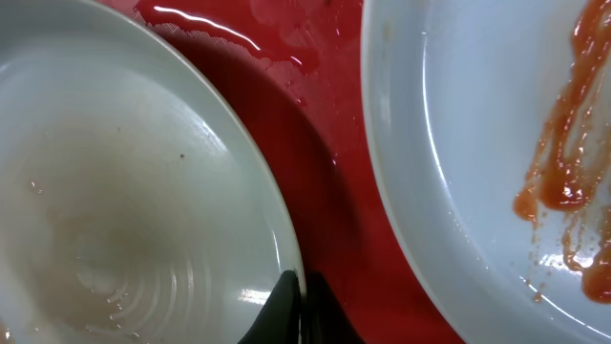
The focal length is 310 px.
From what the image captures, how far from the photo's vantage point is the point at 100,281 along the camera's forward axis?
122mm

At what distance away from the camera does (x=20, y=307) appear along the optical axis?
0.132 metres

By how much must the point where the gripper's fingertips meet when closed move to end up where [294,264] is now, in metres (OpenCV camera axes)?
(-0.002, -0.006, 0.000)

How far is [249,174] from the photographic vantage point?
3.82 inches

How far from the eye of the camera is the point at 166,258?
0.111m

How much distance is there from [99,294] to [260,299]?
7.0 centimetres

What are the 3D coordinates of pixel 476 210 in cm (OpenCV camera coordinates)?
(4.3, 1.0, 7.7)

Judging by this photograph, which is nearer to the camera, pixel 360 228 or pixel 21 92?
pixel 360 228

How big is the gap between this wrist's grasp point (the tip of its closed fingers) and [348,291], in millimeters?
16

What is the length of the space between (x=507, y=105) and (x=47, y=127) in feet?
0.487

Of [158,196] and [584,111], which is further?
[158,196]

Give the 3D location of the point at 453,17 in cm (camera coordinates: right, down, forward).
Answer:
(3.4, -3.4, 6.8)

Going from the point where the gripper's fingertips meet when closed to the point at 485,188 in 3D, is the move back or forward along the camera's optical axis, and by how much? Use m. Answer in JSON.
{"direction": "back", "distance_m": 0.019}

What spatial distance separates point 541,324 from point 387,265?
0.131ft

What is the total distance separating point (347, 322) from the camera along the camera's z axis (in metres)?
0.063

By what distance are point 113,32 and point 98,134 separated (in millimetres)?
35

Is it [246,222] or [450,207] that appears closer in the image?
[450,207]

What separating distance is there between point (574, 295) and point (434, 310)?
3.4cm

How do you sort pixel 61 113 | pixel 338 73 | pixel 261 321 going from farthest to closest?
1. pixel 61 113
2. pixel 338 73
3. pixel 261 321

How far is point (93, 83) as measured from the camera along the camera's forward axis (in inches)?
4.17

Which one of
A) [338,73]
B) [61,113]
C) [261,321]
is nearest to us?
[261,321]

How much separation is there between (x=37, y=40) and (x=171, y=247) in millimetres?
87

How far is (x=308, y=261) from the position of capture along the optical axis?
3.92 inches

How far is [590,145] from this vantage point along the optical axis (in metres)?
0.069

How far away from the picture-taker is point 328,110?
90 millimetres

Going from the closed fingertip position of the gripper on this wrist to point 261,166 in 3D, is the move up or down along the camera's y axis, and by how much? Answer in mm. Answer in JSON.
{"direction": "up", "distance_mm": 36}

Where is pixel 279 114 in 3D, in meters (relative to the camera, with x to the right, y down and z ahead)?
(-0.007, -0.017, 0.094)
